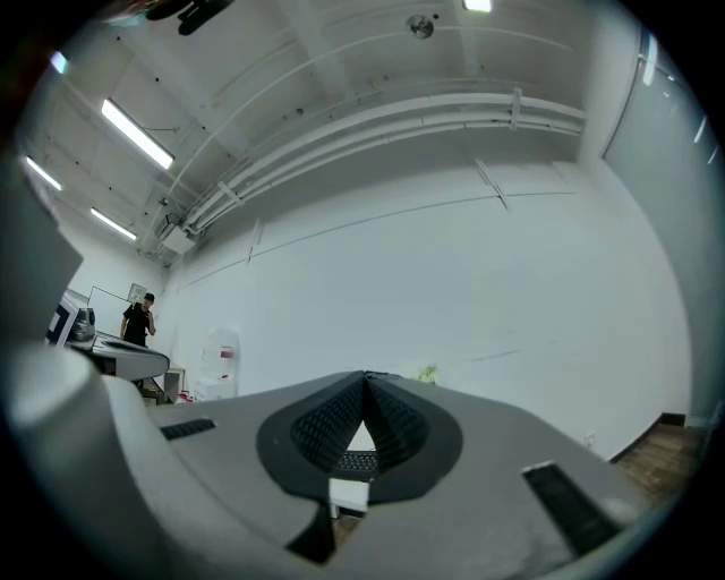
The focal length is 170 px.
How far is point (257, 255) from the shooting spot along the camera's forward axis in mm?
1821

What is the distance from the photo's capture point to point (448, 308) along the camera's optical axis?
3.095ft

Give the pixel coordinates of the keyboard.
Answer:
(357, 462)

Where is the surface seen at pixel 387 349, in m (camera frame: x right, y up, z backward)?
(0.150, -0.366, -0.975)

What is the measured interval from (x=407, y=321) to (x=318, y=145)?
176.6 centimetres

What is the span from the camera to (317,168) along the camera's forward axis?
7.093ft

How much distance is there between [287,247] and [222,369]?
1.346 metres

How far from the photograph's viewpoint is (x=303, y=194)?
2002 mm

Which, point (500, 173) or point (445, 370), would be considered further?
point (500, 173)

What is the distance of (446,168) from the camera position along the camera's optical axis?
1396 mm

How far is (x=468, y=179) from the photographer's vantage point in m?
1.268

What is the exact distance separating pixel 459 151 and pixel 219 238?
3.920m

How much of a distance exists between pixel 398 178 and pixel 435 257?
1.024 metres

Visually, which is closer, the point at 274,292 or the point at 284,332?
the point at 284,332

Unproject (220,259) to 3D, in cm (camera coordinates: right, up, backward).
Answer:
(-223.2, 43.5, -222.4)

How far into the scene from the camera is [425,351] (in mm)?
900

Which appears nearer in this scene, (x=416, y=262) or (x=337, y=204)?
(x=416, y=262)

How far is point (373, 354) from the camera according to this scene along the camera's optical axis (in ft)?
3.262
